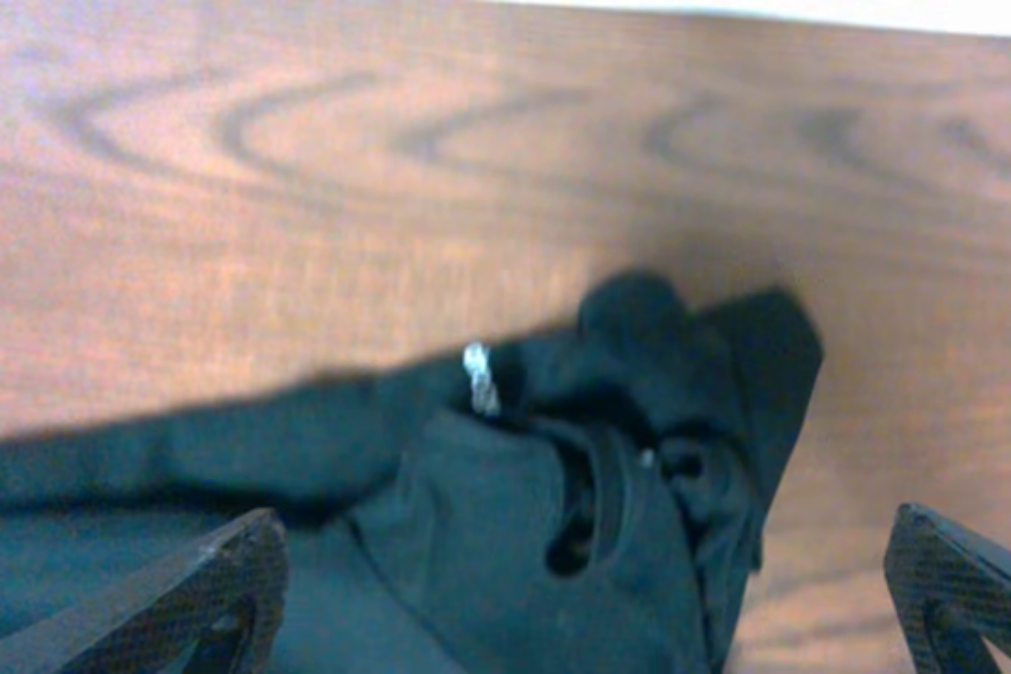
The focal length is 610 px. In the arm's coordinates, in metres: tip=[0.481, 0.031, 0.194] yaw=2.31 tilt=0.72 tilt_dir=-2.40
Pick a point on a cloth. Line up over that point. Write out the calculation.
Cloth: pixel (523, 540)
Where the gripper would land: (584, 530)
Gap right in the picture ≈ -0.027 m
Gap up in the picture ≈ -0.004 m
Picture right, in the arm's axes = (cos(yaw), sin(yaw)) = (cos(2.31), sin(2.31)) = (-0.674, 0.739)
Picture up, in the arm's axes = (-sin(yaw), cos(yaw)) = (-0.739, -0.674)
Move = gap right × picture right + gap up × picture up = -0.027 × (-0.674, 0.739) + (-0.004) × (-0.739, -0.674) = (0.021, -0.017) m
New position = tip + move = (0.481, 0.031) + (0.021, -0.017) = (0.502, 0.014) m
Distance to move = √(0.021² + (-0.017)²) = 0.027 m
Lined up already (within 0.02 m)? 0.027 ≥ 0.02, so no
